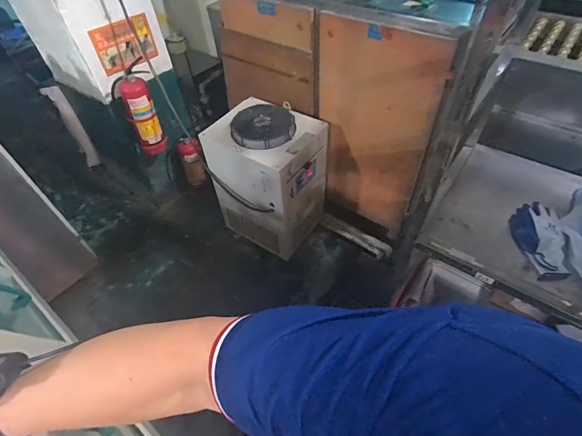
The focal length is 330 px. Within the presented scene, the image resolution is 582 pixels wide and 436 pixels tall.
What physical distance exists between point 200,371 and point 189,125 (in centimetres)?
177.8

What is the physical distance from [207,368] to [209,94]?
1994mm

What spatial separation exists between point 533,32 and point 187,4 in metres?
1.53

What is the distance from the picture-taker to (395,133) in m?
1.30

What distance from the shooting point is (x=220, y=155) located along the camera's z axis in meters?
1.39

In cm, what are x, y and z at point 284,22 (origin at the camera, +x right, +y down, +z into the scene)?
(-2.4, -77.8, 131.6)

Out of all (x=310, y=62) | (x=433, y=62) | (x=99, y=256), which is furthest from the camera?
(x=99, y=256)

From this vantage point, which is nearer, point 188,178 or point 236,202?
point 236,202

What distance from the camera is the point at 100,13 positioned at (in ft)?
4.47

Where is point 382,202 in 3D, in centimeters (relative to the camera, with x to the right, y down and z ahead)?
(42.9, -7.1, 155.9)

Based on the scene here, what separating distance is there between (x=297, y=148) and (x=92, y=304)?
1255 millimetres

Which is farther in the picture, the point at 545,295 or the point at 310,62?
the point at 310,62

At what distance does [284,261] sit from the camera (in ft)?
5.65

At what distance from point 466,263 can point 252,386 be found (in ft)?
2.50

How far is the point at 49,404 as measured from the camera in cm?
29.5

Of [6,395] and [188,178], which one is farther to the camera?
[188,178]

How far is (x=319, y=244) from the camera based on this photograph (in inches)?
71.60

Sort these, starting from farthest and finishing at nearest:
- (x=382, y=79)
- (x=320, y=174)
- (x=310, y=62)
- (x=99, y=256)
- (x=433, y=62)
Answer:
1. (x=99, y=256)
2. (x=320, y=174)
3. (x=310, y=62)
4. (x=382, y=79)
5. (x=433, y=62)

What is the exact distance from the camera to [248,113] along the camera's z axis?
4.550ft

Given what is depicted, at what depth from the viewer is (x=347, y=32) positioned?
1153 millimetres

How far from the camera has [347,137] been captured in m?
1.45

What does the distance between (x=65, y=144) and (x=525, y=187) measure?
2.58m

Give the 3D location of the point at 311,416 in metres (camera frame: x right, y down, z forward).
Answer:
(0.016, 0.148, 0.247)
